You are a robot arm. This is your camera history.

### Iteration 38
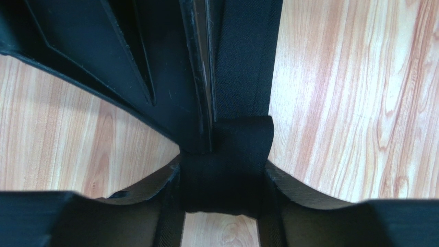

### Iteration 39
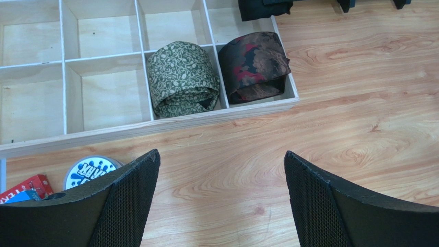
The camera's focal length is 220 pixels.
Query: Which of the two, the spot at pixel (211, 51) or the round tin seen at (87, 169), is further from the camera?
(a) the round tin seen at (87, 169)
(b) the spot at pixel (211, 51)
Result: b
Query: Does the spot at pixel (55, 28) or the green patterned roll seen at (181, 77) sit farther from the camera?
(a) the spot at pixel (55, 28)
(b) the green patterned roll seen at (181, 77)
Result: a
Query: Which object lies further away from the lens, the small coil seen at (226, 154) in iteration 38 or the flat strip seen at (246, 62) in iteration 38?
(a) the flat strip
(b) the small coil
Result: a
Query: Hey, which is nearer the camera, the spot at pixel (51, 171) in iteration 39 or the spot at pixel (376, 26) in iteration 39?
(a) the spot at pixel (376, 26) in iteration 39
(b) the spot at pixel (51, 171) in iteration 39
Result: b
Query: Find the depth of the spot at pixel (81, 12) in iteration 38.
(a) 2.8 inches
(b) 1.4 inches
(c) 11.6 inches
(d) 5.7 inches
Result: a
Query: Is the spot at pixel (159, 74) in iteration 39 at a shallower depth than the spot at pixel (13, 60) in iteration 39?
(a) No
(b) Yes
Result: b
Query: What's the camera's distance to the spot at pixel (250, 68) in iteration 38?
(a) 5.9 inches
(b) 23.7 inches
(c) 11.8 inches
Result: a
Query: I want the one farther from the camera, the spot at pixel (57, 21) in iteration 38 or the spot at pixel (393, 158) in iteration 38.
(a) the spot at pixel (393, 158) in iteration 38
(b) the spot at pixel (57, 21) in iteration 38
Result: a
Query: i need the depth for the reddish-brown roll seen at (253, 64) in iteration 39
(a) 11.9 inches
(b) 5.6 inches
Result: a
